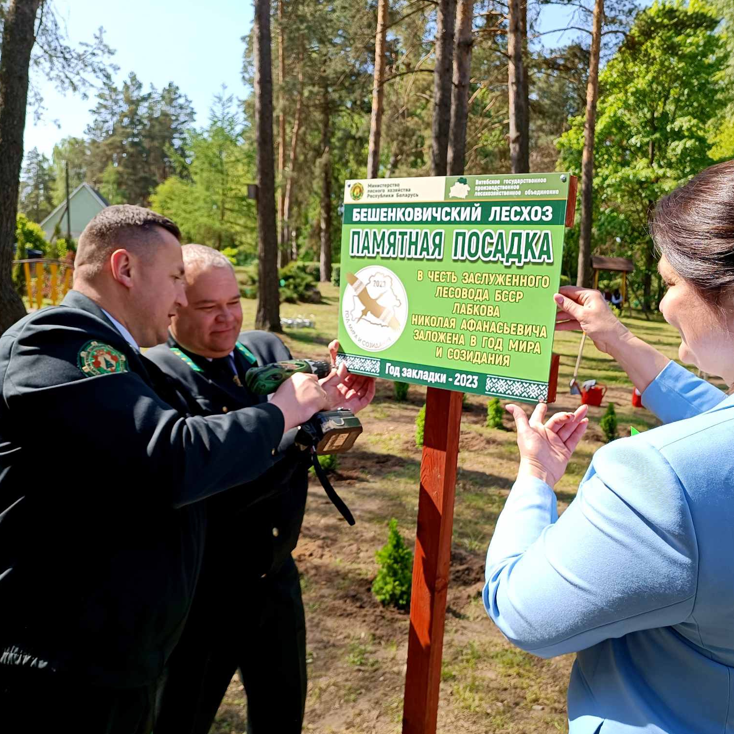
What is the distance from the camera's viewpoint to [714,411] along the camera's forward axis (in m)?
1.09

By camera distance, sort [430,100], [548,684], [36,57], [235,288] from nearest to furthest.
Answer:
[235,288] → [548,684] → [36,57] → [430,100]

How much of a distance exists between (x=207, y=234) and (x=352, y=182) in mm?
36386

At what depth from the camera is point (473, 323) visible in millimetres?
2100

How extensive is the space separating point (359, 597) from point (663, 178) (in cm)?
2625

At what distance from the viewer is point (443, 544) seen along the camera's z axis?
2.42 meters

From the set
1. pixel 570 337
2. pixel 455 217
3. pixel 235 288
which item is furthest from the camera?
pixel 570 337

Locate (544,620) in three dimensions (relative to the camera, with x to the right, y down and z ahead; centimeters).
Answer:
(30, 43, 112)

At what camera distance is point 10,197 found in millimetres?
10640

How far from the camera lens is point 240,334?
2740mm

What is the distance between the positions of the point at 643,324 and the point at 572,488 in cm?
2019

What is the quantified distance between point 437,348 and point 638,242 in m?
30.8

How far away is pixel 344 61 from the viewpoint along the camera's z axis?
2103 centimetres

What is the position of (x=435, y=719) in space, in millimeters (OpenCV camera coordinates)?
(249, 1283, 2403)

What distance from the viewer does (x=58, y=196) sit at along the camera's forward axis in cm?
7459

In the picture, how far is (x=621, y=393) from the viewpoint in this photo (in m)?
12.1

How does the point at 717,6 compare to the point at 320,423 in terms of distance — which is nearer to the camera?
the point at 320,423

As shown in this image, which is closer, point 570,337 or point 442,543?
point 442,543

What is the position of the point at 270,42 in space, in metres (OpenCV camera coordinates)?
(-1.78, -5.97, 12.22)

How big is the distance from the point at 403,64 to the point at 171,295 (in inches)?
737

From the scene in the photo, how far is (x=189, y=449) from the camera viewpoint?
5.38 feet

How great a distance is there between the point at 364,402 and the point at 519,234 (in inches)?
37.1

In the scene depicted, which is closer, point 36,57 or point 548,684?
point 548,684
